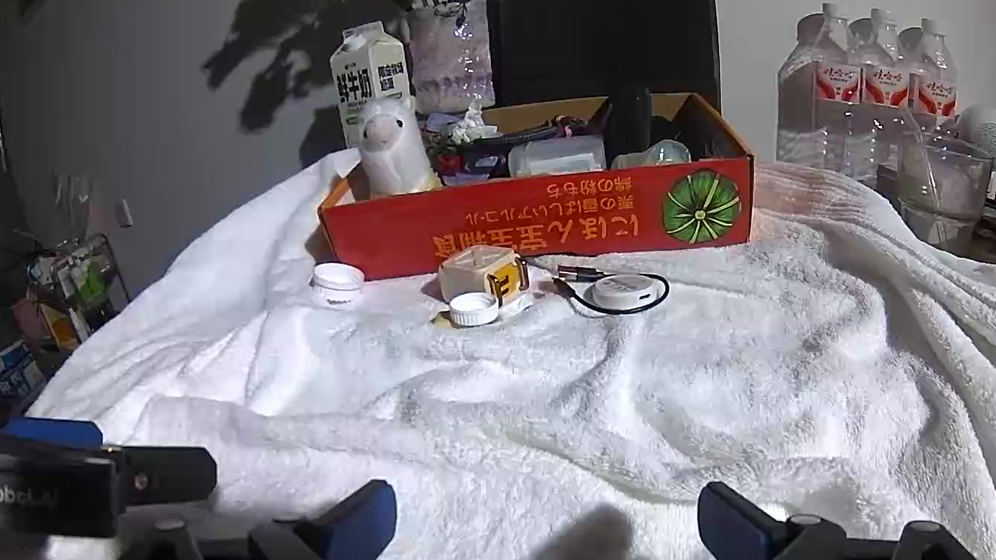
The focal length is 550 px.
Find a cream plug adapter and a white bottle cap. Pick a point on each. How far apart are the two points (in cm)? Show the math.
Cream plug adapter: at (485, 273), depth ~ 33.8 cm
White bottle cap: at (474, 310), depth ~ 31.4 cm
Offset in the image plane ~ 2.5 cm
Depth offset = 33.8 - 31.4 = 2.4 cm
Distance = sqrt(offset in the image plane**2 + depth offset**2) = sqrt(2.5**2 + 2.4**2) = 3.5 cm
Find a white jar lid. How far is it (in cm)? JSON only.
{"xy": [337, 284], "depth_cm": 38.3}
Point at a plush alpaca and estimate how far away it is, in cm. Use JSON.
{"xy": [392, 147], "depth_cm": 37.3}
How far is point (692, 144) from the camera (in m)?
0.495
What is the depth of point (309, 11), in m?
0.730
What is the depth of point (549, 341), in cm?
28.7
